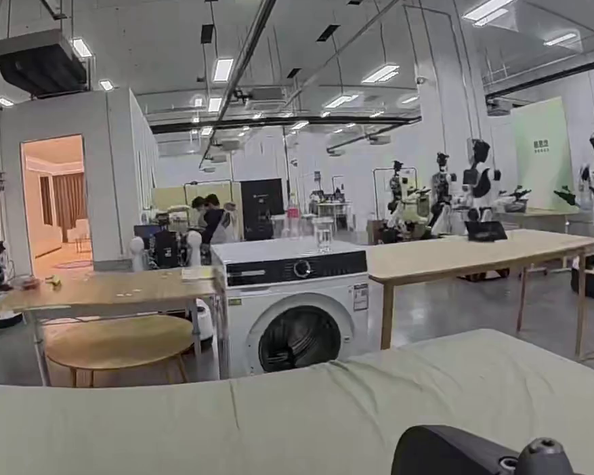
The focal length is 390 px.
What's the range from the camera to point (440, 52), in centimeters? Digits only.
636.2
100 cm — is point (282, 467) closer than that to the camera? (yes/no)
yes
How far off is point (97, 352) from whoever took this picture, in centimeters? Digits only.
152.5
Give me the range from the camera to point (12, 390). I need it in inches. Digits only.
32.9
